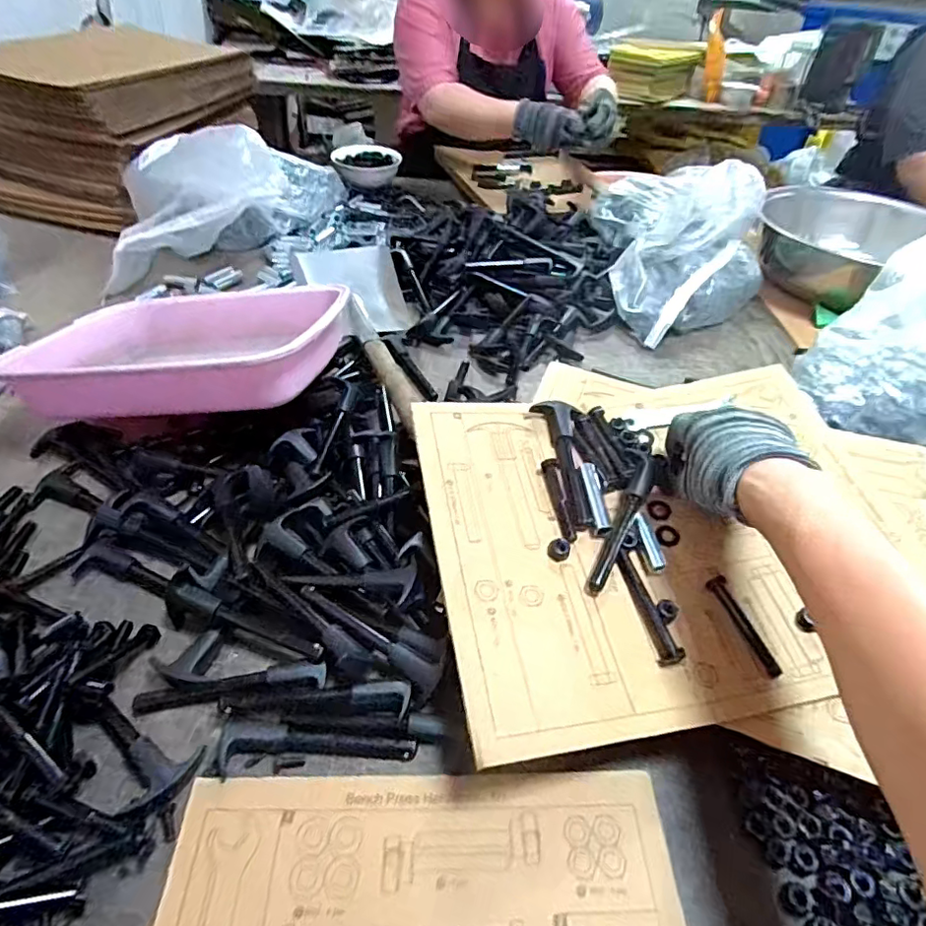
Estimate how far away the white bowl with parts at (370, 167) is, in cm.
118.0
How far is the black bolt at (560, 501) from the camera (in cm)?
47.2
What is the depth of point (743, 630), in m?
0.401
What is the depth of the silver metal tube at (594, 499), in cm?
47.2
